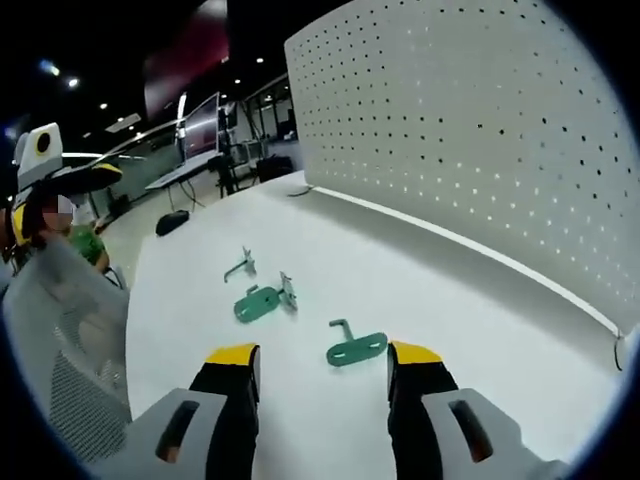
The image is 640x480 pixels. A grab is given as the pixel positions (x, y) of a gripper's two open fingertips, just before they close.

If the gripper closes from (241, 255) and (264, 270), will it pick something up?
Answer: Yes

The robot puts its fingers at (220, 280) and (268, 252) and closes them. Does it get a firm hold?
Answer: Yes

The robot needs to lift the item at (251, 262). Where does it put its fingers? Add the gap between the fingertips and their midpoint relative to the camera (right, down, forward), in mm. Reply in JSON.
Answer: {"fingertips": [[239, 253], [260, 277]], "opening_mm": 71, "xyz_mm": [-92, 22, 250]}

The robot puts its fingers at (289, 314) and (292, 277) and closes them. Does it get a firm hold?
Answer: Yes

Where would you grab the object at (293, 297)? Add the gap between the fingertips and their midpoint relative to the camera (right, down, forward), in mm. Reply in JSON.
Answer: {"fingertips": [[287, 274], [293, 320]], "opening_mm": 64, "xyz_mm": [-32, 46, 199]}

